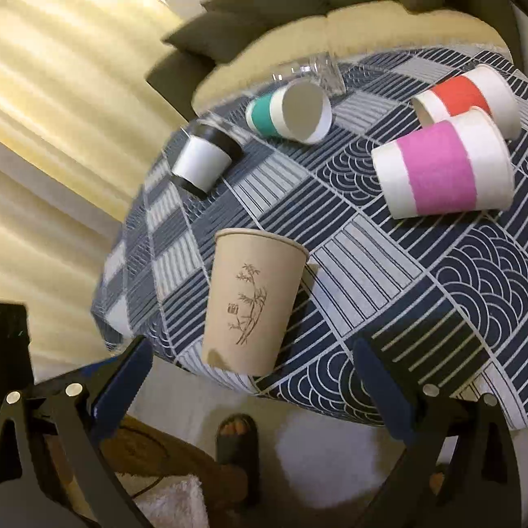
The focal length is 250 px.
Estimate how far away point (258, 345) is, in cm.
14.9
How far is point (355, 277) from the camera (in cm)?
16.9
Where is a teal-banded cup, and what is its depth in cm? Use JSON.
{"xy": [297, 112], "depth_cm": 22.2}
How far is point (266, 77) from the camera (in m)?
0.616
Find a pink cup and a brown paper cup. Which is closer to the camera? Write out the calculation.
Pink cup: at (453, 165), depth ~ 9.9 cm
Brown paper cup: at (257, 272), depth ~ 15.0 cm
Comparison: 9.9 < 15.0
Closer: pink cup
